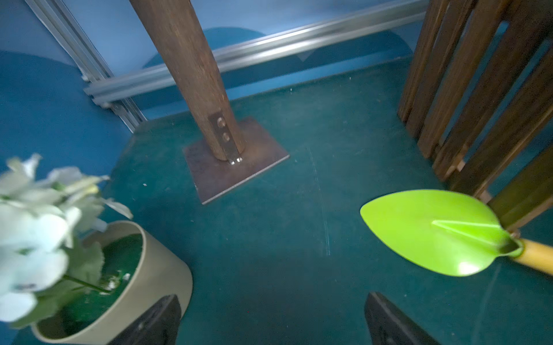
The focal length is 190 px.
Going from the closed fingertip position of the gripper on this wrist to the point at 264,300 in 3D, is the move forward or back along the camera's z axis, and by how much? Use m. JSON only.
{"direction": "forward", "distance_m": 0.084}

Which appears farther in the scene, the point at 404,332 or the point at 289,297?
the point at 289,297

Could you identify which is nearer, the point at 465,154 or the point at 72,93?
the point at 465,154

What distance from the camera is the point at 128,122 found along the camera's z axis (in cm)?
43.6

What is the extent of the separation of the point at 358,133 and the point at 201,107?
0.219 meters

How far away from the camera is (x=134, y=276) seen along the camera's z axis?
13.1cm

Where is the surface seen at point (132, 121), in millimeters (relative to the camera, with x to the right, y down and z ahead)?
(-323, -125, 440)

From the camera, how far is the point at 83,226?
4.45 inches

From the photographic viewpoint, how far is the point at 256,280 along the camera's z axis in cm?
19.1

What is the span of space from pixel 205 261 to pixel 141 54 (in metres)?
0.409

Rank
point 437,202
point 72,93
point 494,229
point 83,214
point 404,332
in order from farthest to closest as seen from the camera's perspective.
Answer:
point 72,93 > point 437,202 > point 494,229 > point 83,214 > point 404,332

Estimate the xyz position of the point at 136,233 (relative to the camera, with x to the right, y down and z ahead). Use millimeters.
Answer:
(-119, 44, 167)

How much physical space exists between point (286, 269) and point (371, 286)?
77 mm

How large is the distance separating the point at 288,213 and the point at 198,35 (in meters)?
0.194

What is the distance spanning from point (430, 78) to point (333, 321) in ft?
0.824

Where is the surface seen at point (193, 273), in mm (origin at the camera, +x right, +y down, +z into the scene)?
(-87, 94, 207)

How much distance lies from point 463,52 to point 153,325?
27.0cm

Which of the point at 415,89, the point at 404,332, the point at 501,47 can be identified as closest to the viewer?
the point at 404,332

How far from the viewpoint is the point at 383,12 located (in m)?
0.318

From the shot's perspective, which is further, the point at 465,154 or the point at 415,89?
the point at 415,89

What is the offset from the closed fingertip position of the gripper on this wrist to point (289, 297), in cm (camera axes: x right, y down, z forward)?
(1.4, 5.0, 8.1)

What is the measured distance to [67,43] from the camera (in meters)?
0.343

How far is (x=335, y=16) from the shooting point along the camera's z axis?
33.0 centimetres

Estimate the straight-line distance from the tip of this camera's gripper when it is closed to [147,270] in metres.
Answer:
0.103

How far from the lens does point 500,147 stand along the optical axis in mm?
143

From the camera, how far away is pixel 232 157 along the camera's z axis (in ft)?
0.954

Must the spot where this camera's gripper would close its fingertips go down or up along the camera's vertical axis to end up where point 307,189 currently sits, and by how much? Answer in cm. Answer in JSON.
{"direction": "up", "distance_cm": 3.9}
